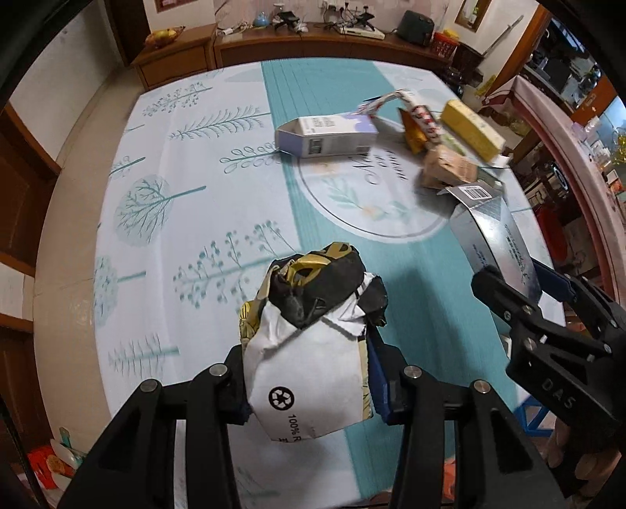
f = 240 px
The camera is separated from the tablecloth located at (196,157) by 9.4 inches.
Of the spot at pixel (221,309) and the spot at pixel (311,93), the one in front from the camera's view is the spot at pixel (221,309).
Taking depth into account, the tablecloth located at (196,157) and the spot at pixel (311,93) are 7.5 inches apart.
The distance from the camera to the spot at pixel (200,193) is 8.8 inches.
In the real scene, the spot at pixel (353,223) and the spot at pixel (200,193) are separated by 6.3 inches, point to point.
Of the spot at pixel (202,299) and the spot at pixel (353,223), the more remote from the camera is the spot at pixel (353,223).
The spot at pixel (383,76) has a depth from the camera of 13.1 inches.
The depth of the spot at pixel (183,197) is 8.7 inches.
